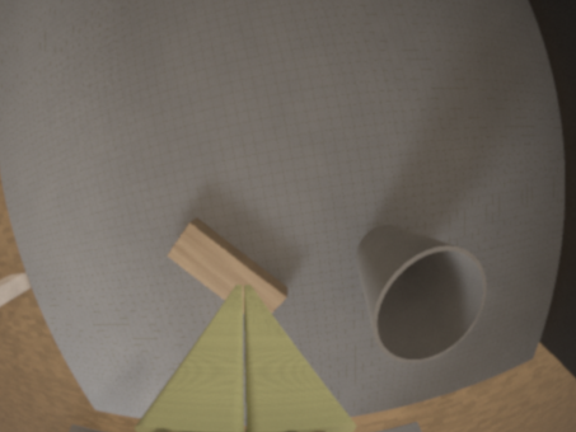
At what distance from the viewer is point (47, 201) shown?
10.40 inches

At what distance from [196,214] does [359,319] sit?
20.6 centimetres

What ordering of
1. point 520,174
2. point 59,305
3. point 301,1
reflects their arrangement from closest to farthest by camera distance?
point 301,1, point 520,174, point 59,305

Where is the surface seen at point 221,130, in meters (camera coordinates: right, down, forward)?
(-0.060, -0.081, 0.253)

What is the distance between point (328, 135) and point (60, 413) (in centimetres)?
251.6

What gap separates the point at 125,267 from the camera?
0.281 m

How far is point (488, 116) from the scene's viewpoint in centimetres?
24.7

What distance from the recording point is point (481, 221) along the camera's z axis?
0.884 feet

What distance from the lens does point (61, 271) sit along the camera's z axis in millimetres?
283

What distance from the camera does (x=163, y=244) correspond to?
275 millimetres

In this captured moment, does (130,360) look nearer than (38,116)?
No

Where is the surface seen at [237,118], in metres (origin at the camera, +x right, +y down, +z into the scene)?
(-0.045, -0.091, 0.251)

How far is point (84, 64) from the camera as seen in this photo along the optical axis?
23.3cm

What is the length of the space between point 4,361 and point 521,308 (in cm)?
283.8

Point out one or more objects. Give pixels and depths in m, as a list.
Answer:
- block (224, 266): 0.255 m

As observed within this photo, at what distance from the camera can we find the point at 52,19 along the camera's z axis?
21.5 centimetres

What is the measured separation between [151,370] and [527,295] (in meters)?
0.531

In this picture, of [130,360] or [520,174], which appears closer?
[520,174]
